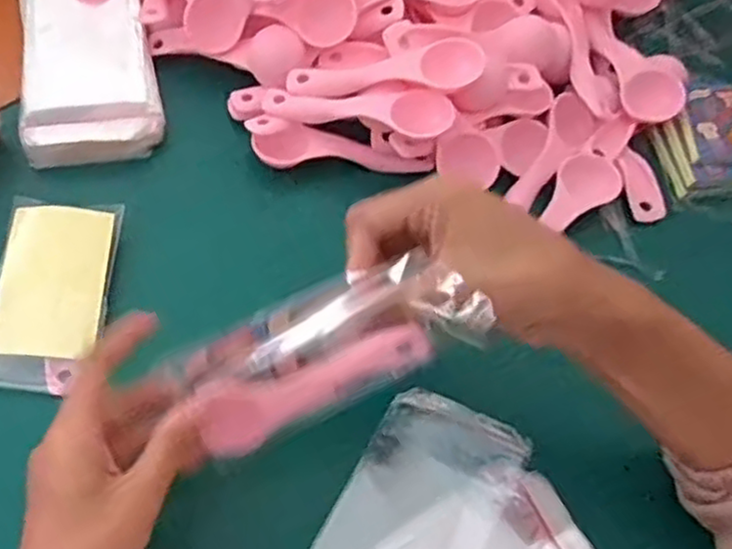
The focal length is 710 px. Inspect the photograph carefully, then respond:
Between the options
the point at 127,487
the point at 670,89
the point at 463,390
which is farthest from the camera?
the point at 670,89

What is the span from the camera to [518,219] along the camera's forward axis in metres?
0.310

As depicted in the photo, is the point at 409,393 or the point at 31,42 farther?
the point at 31,42

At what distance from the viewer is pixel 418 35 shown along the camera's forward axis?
451 mm

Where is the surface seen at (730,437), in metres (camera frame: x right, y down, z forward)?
(0.148, 0.071, 0.326)

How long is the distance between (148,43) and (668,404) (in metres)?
0.377

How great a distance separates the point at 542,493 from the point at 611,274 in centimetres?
12.1

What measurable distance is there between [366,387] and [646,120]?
27.8 cm

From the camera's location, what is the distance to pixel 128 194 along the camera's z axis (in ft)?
1.398

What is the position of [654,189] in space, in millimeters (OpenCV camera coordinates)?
(166, -47, 475)

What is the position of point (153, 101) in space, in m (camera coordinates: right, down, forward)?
(-0.138, -0.110, 0.448)

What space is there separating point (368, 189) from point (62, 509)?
0.881 ft

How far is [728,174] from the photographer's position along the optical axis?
487 mm

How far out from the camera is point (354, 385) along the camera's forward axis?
12.97 inches

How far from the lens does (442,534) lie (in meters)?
0.357

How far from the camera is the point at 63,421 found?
274 mm

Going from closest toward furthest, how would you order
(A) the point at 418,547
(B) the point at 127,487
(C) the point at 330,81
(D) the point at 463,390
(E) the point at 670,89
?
1. (B) the point at 127,487
2. (A) the point at 418,547
3. (D) the point at 463,390
4. (C) the point at 330,81
5. (E) the point at 670,89

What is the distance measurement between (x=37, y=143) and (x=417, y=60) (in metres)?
0.232

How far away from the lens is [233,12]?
456 millimetres

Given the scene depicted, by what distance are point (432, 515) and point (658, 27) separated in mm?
395

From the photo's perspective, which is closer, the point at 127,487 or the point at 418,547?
the point at 127,487

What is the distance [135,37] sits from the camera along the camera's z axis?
0.467m

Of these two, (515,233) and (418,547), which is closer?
(515,233)
